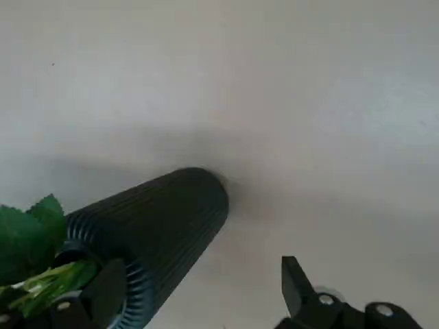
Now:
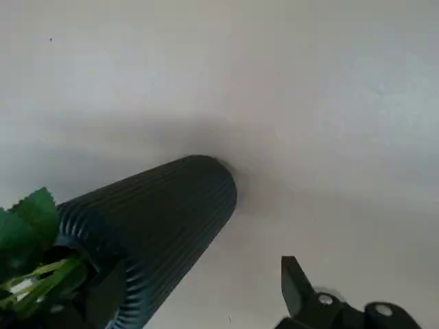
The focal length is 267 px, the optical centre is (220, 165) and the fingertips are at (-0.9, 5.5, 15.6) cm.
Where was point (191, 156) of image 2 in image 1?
[185, 169]
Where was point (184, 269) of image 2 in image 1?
[184, 271]
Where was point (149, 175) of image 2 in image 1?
[150, 186]
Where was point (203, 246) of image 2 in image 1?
[201, 249]
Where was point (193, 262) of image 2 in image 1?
[192, 264]
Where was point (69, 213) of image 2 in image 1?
[76, 220]
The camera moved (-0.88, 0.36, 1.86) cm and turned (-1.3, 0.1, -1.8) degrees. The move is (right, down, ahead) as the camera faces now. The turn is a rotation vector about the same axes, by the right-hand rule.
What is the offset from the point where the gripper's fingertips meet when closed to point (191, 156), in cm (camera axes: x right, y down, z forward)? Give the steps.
Match in image 1: (185, 169)
Lens distortion: small
With the camera's turn undone = (185, 169) rotated by (1.3, -0.1, 1.8) degrees = (185, 162)
Shift in x = 185 - 191 = -6 px, too small to triangulate
Estimated depth ≈ 31.6 cm
Right of the camera = (x - centre x) × depth / focal length = (191 - 220) × 31.6 / 267 = -3.4 cm
Down from the camera = (y - centre y) × depth / focal length = (156 - 165) × 31.6 / 267 = -1.1 cm
Offset = (right, down, depth) - fingertips = (-3.4, -1.1, 31.6) - (-0.9, 5.5, 15.6) = (-2.5, -6.6, 16.0) cm
If I closed now, would that point be between the fingertips? no
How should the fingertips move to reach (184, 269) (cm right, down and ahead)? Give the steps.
Match in image 1: (184, 271)
Lens distortion: small
With the camera's turn undone = (184, 271) rotated by (1.3, -0.1, 1.8) degrees = (181, 263)
Shift in y = 263 - 269 = -6 px, too small to triangulate
Estimated depth ≈ 18.8 cm
Right of the camera = (x - centre x) × depth / focal length = (184 - 220) × 18.8 / 267 = -2.5 cm
Down from the camera = (y - centre y) × depth / focal length = (269 - 165) × 18.8 / 267 = 7.3 cm
Offset = (right, down, depth) - fingertips = (-2.5, 7.3, 18.8) - (-0.9, 5.5, 15.6) = (-1.6, 1.8, 3.2) cm
If I closed now, would that point be between the fingertips? no
